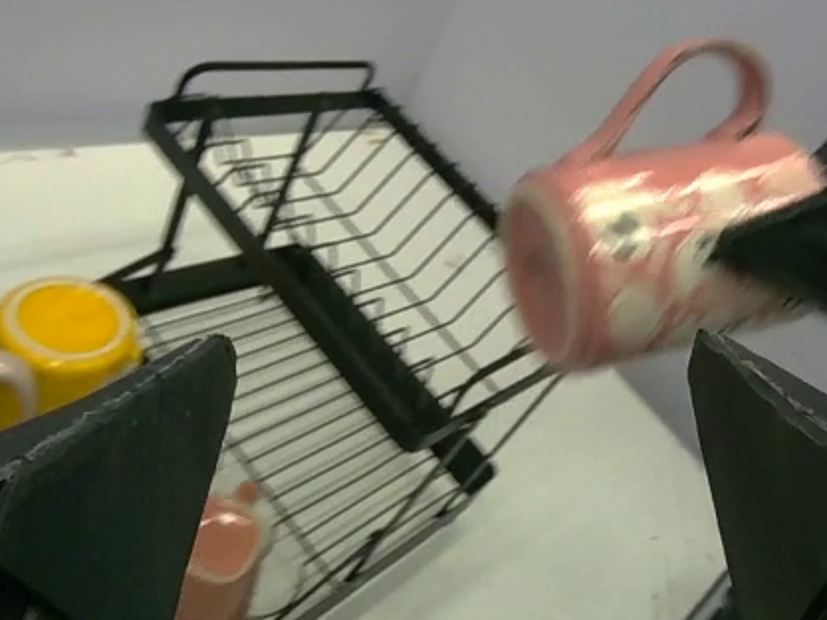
- If a right-to-left scan line sweeps across the photo, does it pass the gripper after or before the pink mug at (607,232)?
- After
- Poking the pink mug so it moves toward the image's vertical centre line: right or left side?
- Right
